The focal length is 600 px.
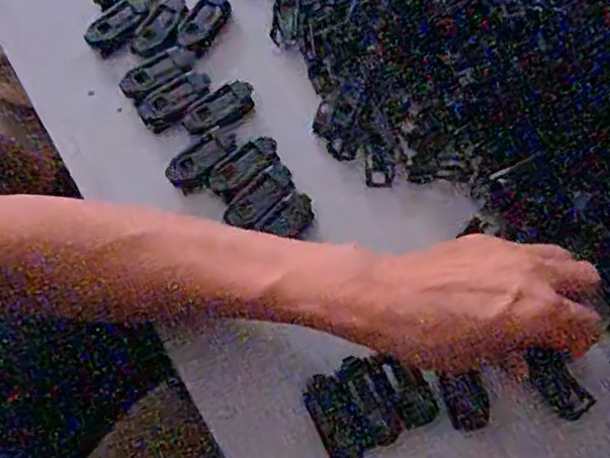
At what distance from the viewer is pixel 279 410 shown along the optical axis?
0.35 meters

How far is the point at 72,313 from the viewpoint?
0.30 m

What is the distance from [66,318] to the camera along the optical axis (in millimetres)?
302

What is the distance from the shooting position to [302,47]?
41.5cm

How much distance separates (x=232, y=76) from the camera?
0.40 m

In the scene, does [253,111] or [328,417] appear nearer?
[328,417]

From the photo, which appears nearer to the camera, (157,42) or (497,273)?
(497,273)

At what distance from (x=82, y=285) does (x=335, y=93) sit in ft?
0.67

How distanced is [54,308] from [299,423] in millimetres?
148

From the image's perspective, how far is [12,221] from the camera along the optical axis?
0.30m

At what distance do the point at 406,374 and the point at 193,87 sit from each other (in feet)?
0.75

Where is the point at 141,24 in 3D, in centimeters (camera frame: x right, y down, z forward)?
(-11.2, -14.0, 41.4)

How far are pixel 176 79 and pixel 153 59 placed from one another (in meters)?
0.02

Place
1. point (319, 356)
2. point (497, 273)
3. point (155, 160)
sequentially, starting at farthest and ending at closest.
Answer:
point (155, 160), point (319, 356), point (497, 273)

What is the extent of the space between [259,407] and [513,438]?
144mm

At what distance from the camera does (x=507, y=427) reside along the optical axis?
1.121ft

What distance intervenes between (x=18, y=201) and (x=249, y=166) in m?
0.14

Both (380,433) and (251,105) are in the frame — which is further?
(251,105)

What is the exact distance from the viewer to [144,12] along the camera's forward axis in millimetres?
417

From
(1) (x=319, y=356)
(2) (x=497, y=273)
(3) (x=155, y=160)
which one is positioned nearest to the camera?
(2) (x=497, y=273)

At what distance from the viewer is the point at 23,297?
29.0cm

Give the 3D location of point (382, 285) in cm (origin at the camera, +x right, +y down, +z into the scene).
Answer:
(3.9, 2.8, 30.2)

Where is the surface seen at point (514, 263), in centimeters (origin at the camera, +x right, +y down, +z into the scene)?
(10.4, 1.7, 29.8)
